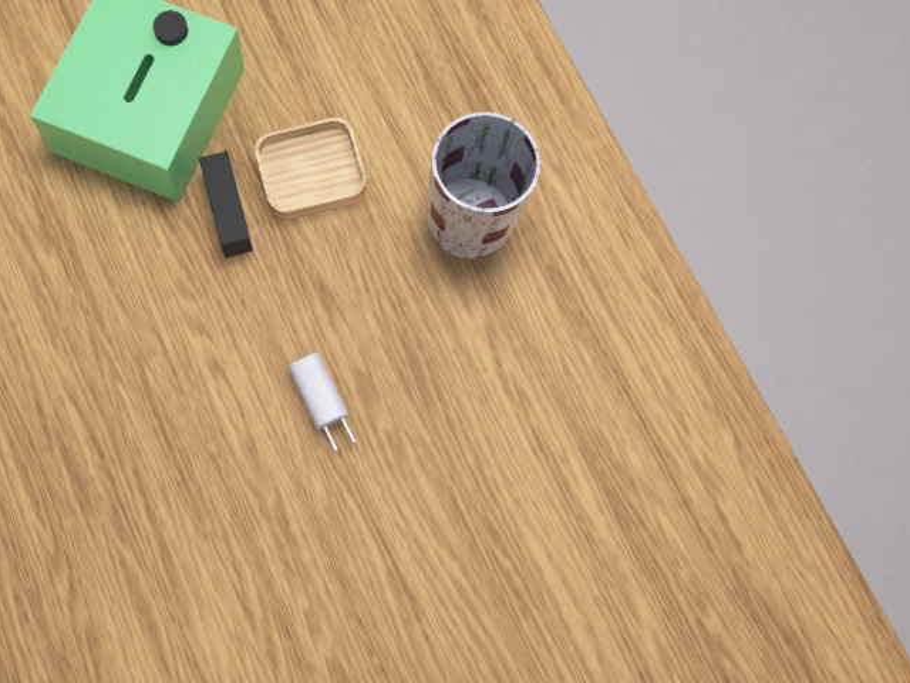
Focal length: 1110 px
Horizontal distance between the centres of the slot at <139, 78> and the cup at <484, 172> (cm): 23.7
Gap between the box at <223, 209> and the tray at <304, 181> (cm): 1.8
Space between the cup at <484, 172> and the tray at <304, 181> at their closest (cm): 4.5
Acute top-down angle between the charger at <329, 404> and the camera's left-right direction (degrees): 63
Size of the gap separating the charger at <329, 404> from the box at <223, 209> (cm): 8.7
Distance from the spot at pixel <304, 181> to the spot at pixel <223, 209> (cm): 6.6
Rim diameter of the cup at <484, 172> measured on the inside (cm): 6.2
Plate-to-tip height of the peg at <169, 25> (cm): 0.8
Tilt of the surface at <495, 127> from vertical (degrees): 1
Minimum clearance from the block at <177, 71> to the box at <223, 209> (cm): 0.6
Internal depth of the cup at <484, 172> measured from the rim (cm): 9.0
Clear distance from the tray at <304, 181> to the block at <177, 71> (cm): 3.5
